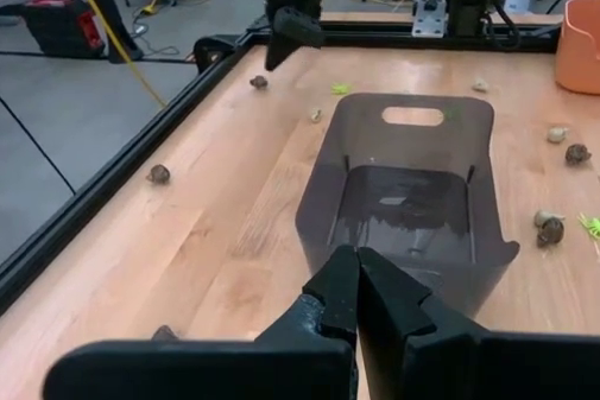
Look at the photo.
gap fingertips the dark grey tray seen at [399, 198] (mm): 281
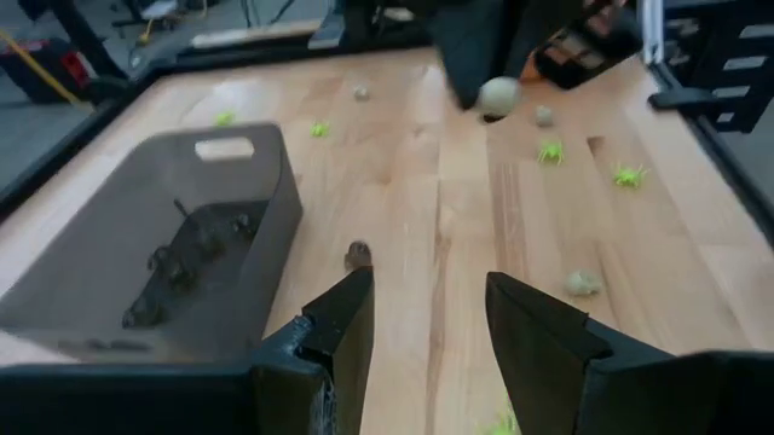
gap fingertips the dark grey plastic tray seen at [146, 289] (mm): 308
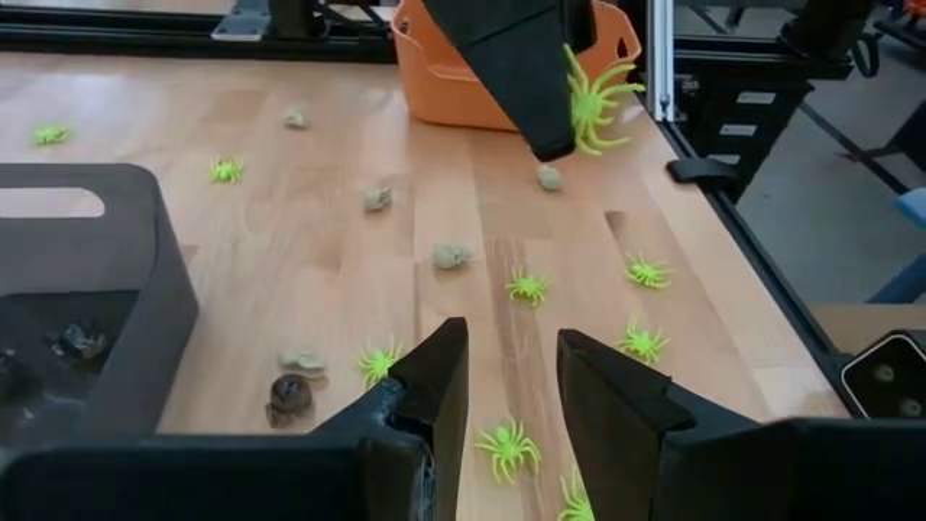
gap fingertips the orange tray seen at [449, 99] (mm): 336
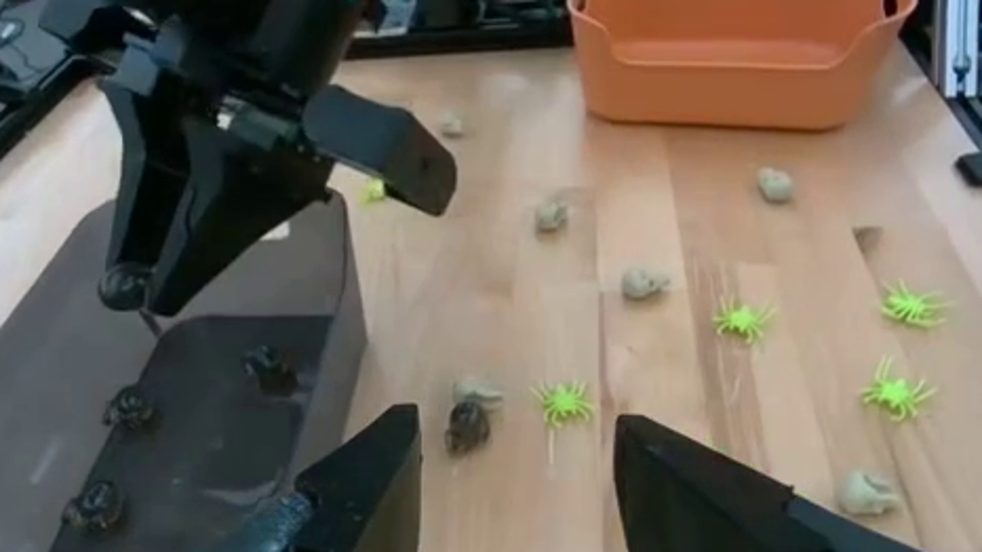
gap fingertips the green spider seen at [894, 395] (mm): 272
